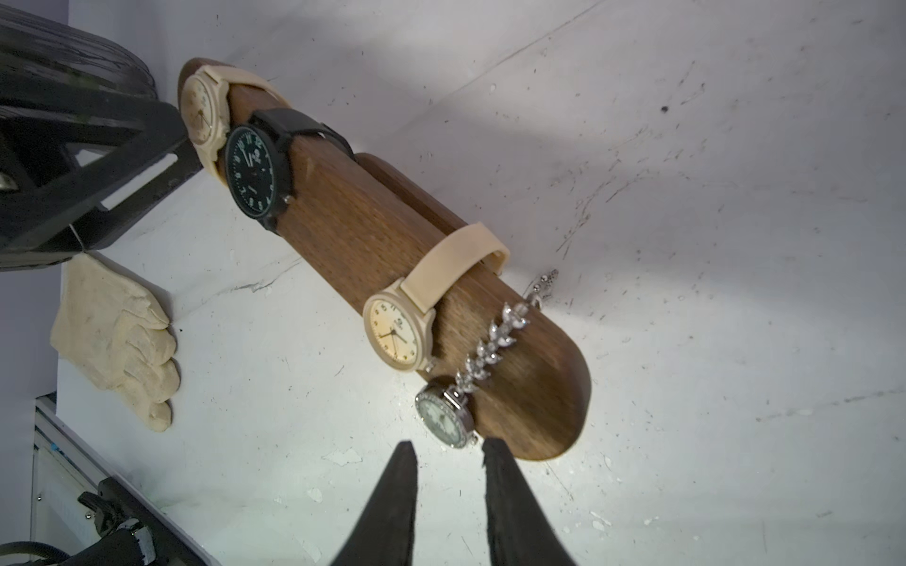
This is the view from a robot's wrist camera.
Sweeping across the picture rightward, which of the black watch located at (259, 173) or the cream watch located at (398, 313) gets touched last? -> the cream watch
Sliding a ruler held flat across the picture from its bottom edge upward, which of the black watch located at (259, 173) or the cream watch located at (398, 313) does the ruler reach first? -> the cream watch
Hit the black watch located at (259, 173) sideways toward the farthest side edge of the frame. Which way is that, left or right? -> right
